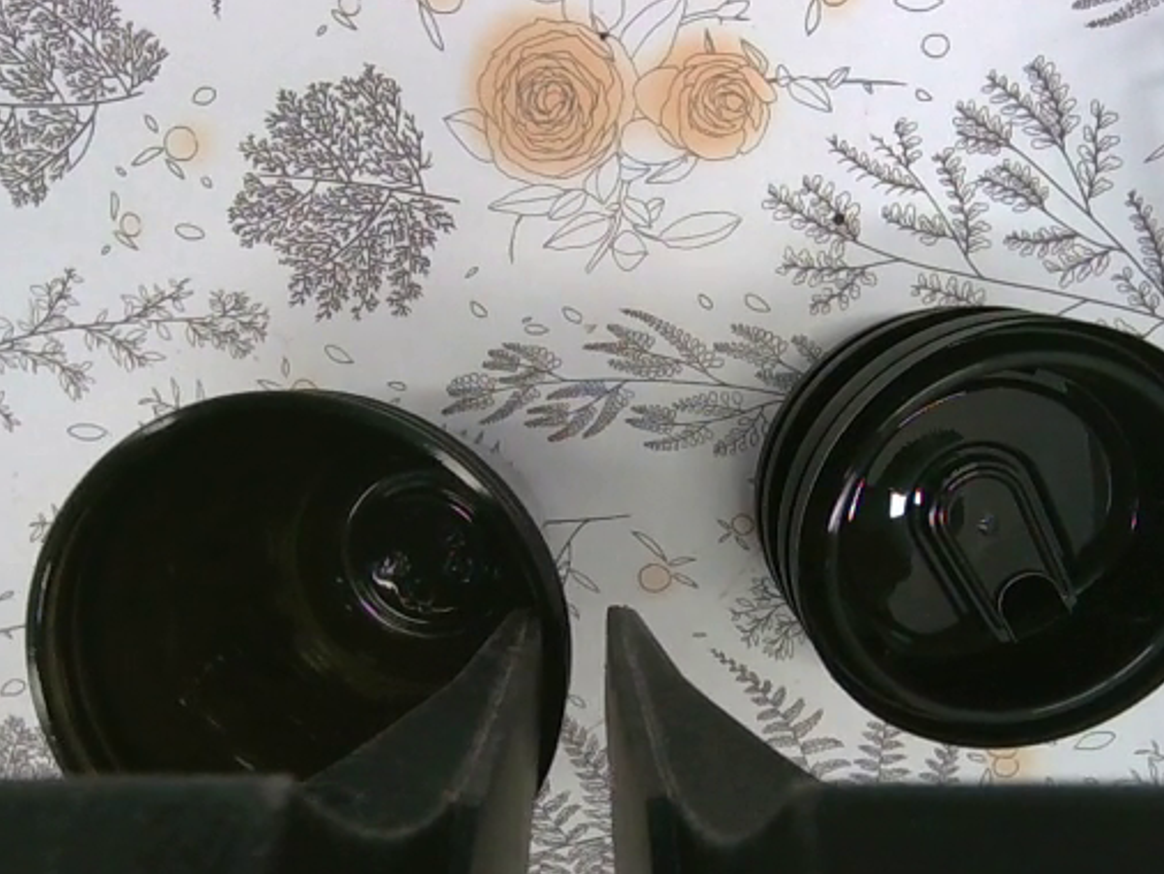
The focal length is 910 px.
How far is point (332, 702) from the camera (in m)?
0.195
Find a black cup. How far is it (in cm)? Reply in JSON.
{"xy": [274, 569], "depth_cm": 19.6}
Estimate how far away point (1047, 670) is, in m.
0.194
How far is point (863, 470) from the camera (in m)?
0.179
